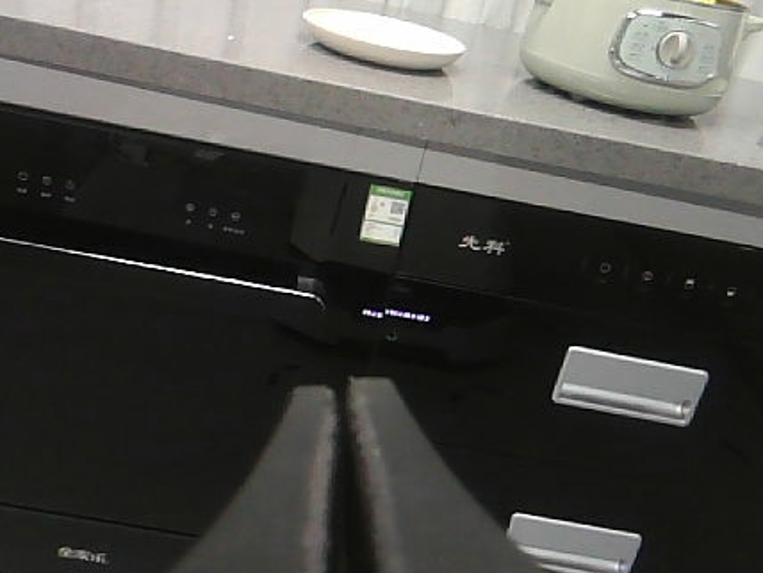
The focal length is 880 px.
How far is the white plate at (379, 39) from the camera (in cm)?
100.1
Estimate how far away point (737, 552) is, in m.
1.102
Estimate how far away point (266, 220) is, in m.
0.947
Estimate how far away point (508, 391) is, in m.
1.022
